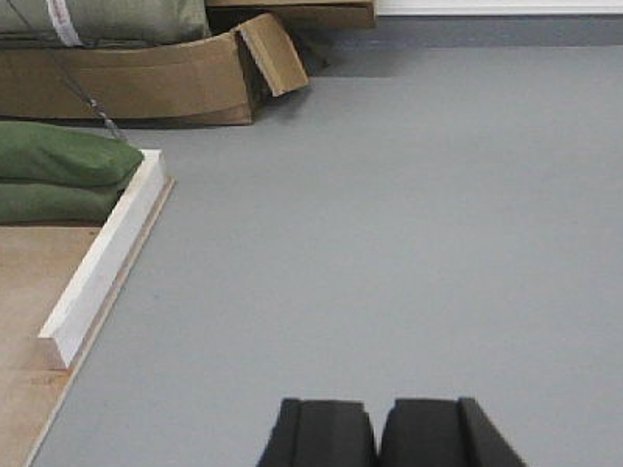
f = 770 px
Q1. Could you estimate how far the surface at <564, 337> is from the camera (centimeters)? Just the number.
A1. 141

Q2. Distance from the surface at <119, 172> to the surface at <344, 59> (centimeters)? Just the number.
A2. 104

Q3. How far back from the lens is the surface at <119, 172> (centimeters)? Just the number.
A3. 174

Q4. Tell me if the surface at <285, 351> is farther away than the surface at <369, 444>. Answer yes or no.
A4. yes

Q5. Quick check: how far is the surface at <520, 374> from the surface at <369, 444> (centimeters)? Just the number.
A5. 129

